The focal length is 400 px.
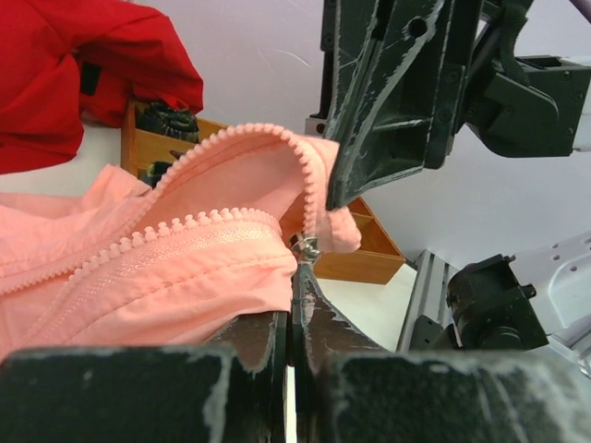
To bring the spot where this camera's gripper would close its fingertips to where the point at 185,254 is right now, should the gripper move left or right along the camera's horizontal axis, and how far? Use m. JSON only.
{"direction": "left", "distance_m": 0.027}

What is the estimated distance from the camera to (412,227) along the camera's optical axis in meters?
0.699

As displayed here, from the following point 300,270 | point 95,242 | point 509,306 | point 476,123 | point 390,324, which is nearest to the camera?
point 300,270

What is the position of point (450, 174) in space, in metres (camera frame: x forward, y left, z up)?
(0.645, -0.251, 0.076)

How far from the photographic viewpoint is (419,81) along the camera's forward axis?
185mm

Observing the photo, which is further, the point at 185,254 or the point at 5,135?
the point at 5,135

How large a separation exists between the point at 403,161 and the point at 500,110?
101 millimetres

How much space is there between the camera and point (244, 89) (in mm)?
727

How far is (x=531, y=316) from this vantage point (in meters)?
0.334

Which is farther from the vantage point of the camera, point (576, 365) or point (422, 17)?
point (576, 365)

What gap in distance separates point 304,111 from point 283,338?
65.1 cm

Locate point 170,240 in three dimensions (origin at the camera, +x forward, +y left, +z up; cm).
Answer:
(10.4, 3.3, -0.5)

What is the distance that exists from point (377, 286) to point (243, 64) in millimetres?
455

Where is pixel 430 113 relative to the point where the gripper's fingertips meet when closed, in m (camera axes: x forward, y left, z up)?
(0.039, -0.065, 0.070)

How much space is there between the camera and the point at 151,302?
0.324 feet

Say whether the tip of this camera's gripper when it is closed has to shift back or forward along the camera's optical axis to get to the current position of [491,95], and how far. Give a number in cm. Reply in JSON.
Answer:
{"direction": "forward", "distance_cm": 9.5}

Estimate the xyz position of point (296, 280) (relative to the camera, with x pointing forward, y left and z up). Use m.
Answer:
(0.123, 0.000, -0.018)

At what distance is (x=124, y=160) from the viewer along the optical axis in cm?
47.1

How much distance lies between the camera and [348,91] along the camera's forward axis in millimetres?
154

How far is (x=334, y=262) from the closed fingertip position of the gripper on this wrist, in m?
0.339

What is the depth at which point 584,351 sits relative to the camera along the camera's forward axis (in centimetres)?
64.0

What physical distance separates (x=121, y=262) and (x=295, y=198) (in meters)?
0.064

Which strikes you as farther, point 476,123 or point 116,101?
point 116,101

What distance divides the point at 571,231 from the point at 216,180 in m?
0.649

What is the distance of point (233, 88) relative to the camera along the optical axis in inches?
28.88

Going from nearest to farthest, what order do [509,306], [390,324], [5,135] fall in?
[509,306] → [5,135] → [390,324]

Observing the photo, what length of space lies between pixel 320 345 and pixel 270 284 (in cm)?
3.3
